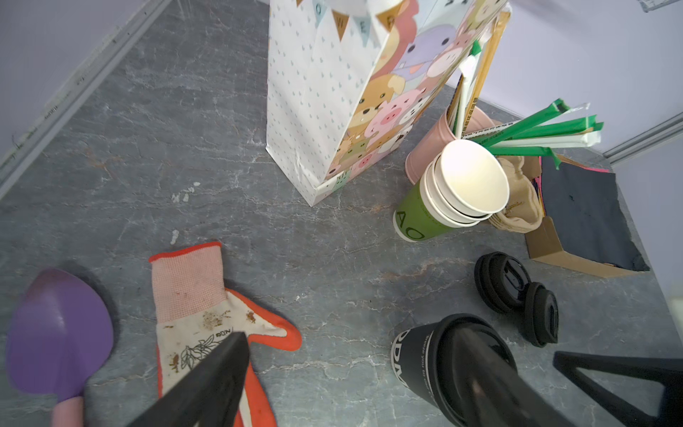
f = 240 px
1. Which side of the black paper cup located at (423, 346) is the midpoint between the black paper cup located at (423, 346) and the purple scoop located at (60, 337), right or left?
Left.
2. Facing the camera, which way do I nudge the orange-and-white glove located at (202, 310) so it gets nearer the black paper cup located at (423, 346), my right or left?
Left.
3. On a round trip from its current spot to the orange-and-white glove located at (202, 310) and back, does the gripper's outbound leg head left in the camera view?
Yes.
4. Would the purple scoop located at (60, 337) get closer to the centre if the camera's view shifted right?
No.
